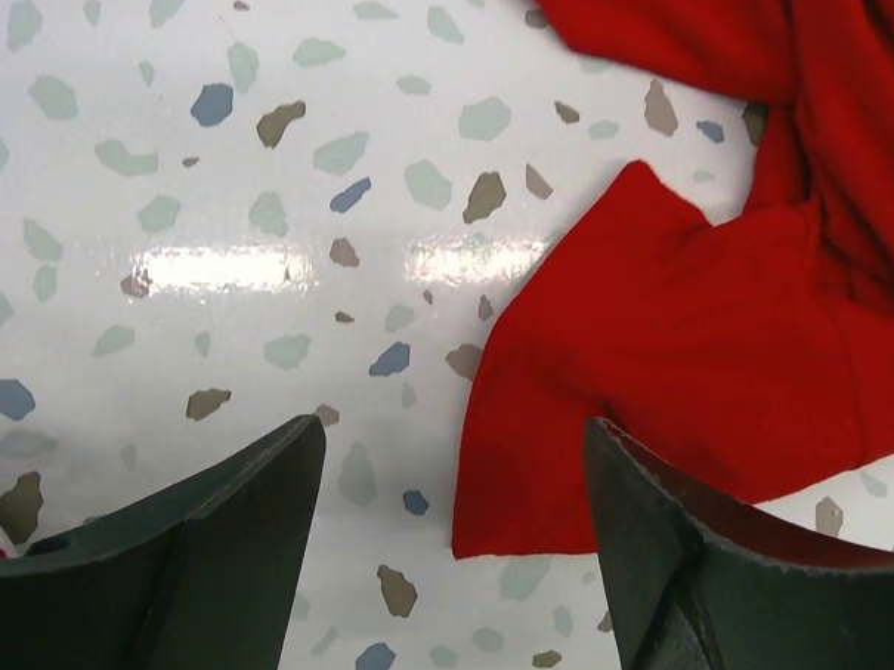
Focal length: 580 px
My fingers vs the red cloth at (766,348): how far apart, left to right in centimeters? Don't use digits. ten centimetres to the right
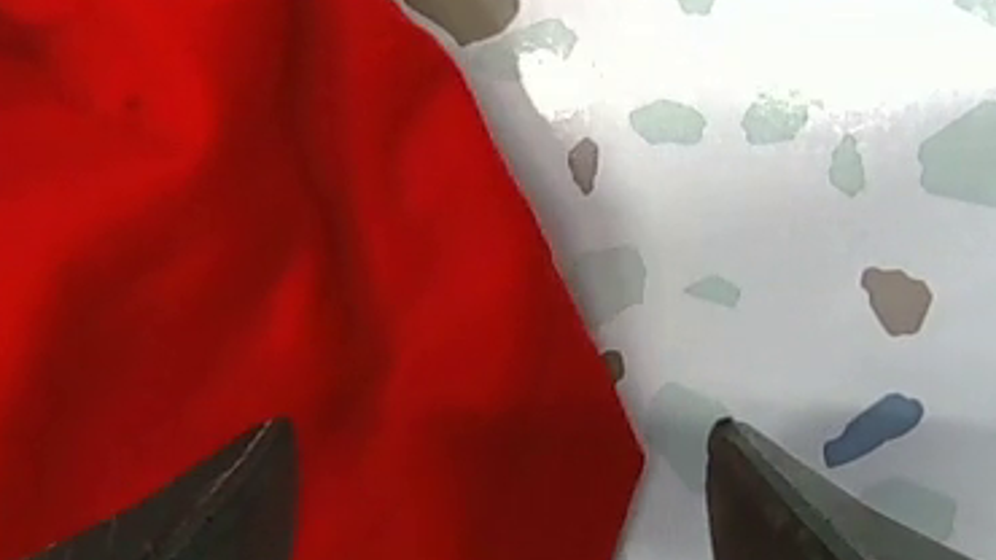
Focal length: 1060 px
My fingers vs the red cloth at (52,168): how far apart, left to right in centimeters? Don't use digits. seven centimetres to the left
